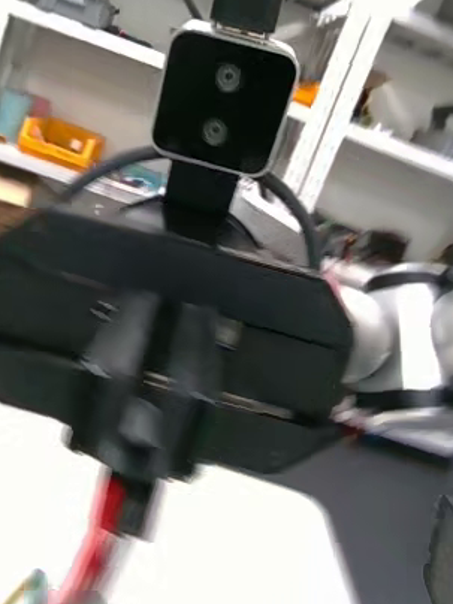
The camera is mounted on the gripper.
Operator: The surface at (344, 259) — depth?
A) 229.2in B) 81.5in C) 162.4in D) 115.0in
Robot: D
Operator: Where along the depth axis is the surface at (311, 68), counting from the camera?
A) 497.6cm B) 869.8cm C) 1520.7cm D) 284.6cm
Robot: D
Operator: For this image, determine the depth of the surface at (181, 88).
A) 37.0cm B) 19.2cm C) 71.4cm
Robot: B
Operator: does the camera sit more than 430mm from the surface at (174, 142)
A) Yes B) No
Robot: B
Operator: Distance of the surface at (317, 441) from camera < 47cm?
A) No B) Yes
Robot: B
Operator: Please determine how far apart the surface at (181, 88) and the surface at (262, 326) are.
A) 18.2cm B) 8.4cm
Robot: B
